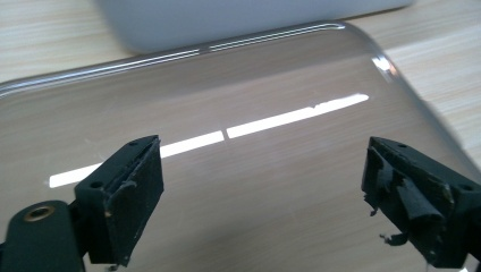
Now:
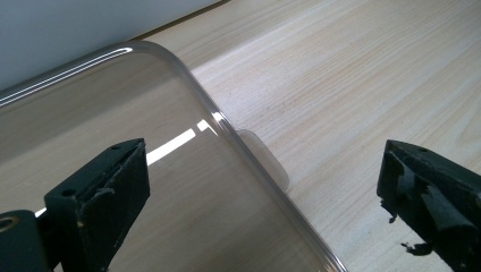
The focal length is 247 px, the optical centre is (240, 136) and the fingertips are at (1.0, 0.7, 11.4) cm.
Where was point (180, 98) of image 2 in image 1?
[368, 69]
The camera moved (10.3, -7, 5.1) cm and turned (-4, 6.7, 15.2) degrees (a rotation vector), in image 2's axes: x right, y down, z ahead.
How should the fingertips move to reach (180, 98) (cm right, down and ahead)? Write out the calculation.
Same point in image 1: (368, 69)
Lens distortion: small
With the camera's turn undone = (368, 69) rotated by (4, -6.7, -15.2) degrees = (313, 27)
Shift in x = 313 - 180 = 133 px
Pixels from centre = 313 - 240 = 73 px
Depth = (focal length · move right - pixels from centre · move ahead) / shift = (247 · 10.3 - 73 · 5.1) / 133 = (2544.1 - 372.3) / 133 = 2171.8 / 133 = 16.3 cm
Right of the camera = (x - centre x) · depth / focal length = (180 - 240) · 16.3 / 247 = -4.0 cm
Down from the camera = (y - centre y) · depth / focal length = (98 - 136) · 16.3 / 247 = -2.5 cm
From the fingertips = (right, down, depth) - fingertips = (-4.0, -2.5, 16.3) - (1.0, 0.7, 11.4) = (-5.0, -3.2, 4.9) cm
Is that point where the fingertips would close? no
